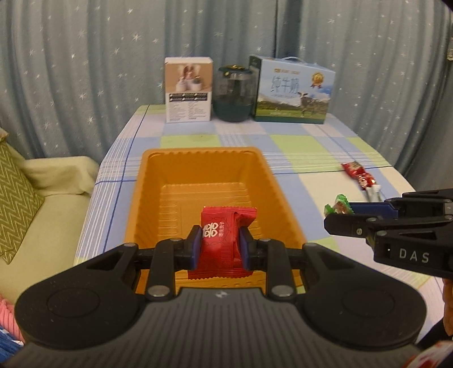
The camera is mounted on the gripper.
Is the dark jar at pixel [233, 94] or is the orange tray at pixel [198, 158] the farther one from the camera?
The dark jar
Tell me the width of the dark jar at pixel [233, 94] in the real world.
11.7 cm
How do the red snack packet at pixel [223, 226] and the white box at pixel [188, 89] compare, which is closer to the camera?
The red snack packet
